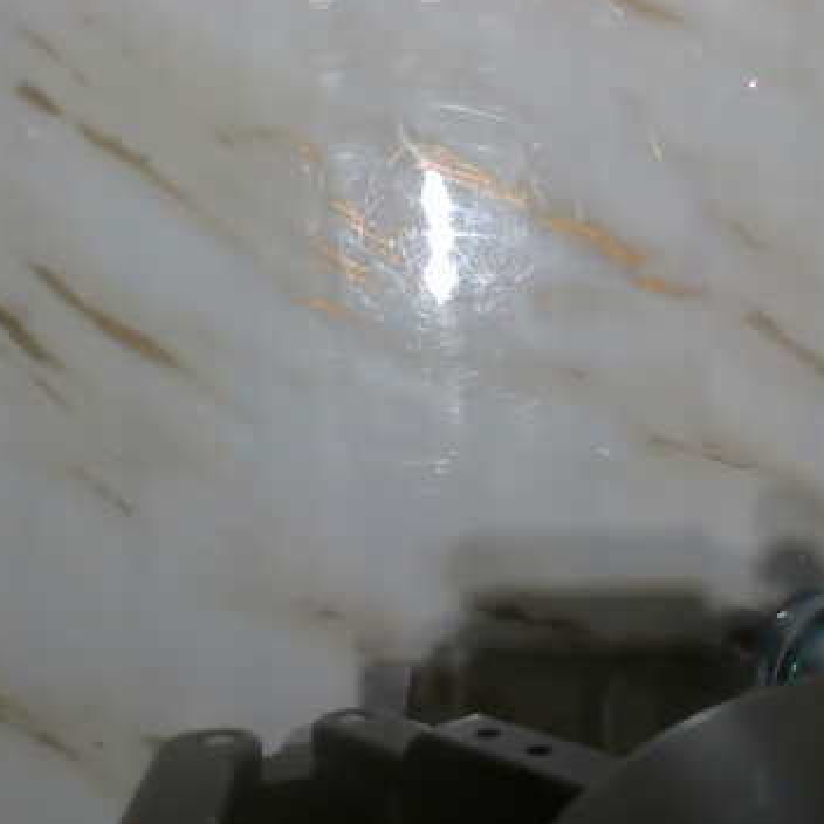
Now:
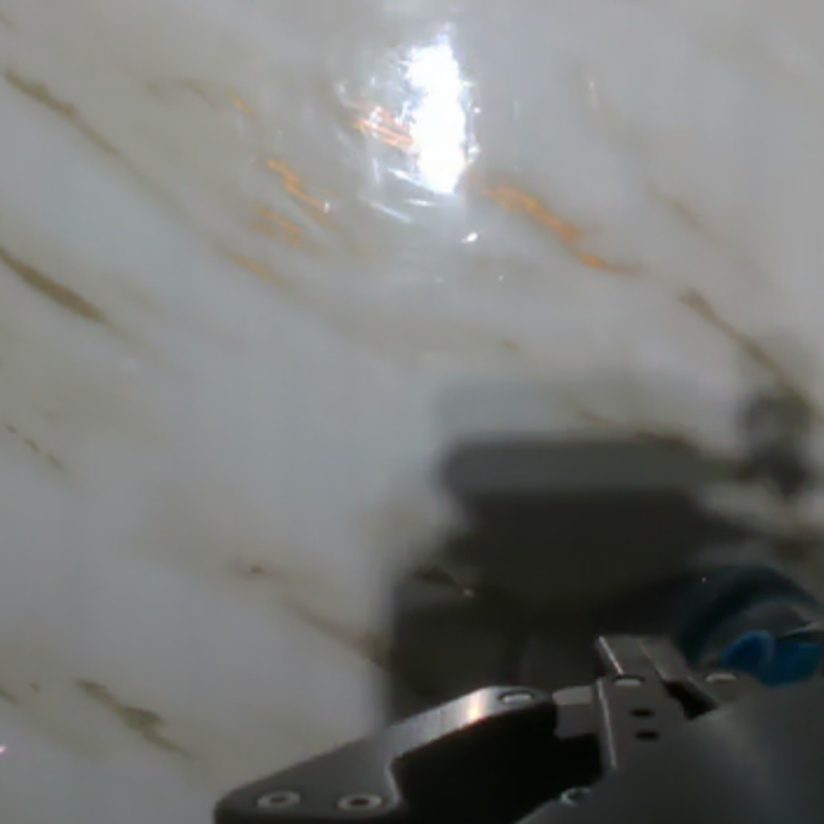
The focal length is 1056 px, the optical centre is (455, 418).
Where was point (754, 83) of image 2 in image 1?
[805, 108]
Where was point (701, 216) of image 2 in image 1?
[760, 238]
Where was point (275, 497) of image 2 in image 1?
[344, 535]
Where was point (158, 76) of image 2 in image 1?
[226, 125]
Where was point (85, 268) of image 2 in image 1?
[156, 311]
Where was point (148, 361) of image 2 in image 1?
[217, 402]
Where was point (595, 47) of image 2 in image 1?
[647, 82]
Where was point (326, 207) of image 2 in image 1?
[391, 243]
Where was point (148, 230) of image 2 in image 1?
[217, 273]
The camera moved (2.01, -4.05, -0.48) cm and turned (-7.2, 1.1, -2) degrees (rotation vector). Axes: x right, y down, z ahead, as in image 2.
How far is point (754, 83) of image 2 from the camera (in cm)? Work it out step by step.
Match in image 1: (805, 108)
Lens distortion: small
Corrected for the turn = (805, 108) rotated by (7.2, -1.1, 2) degrees = (811, -27)
Disparity in y = -27 - 83 = -110 px
Pixels from centre = -27 - 418 = -445 px
Depth = (focal length × move down - pixels from centre × move ahead) / disparity = (1056 × (-4.05) - (-445) × (-0.48)) / (-110) = (-4276.8 - 213.6) / (-110) = -4490.4 / (-110) = 40.8 cm
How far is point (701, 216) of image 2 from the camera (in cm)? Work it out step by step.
Match in image 1: (760, 238)
Lens distortion: small
Corrected for the turn = (760, 238) rotated by (7.2, -1.1, 2) degrees = (755, 110)
Disparity in y = 110 - 216 = -106 px
Pixels from centre = 110 - 418 = -308 px
Depth = (focal length × move down - pixels from centre × move ahead) / disparity = (1056 × (-4.05) - (-308) × (-0.48)) / (-106) = (-4276.8 - 147.84) / (-106) = -4424.64 / (-106) = 41.7 cm
